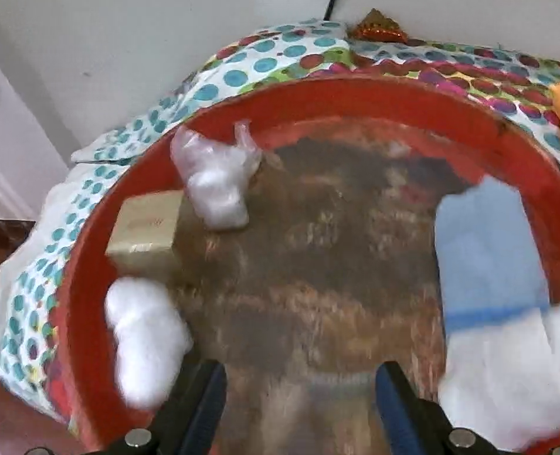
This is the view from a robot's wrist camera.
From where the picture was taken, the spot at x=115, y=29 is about 48 centimetres away.
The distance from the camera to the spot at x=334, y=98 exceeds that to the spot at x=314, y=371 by 12 centimetres.
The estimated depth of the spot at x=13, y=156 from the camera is 85 centimetres.
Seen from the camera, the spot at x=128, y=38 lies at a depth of 50 centimetres.
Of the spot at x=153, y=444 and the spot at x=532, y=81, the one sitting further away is the spot at x=532, y=81.
